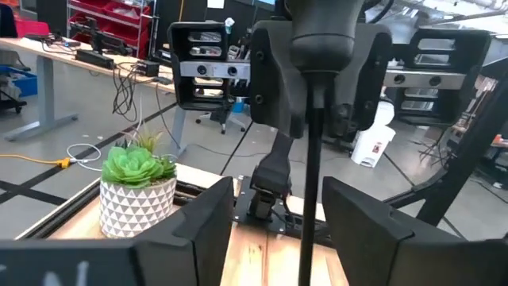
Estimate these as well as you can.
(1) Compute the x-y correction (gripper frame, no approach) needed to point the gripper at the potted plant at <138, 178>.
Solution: 206 mm to the left / 141 mm down.
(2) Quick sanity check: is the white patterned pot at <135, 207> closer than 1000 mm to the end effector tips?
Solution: Yep.
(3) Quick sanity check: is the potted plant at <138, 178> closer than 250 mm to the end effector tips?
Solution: Nope.
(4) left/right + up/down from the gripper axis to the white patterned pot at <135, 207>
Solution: 219 mm to the left / 196 mm down.
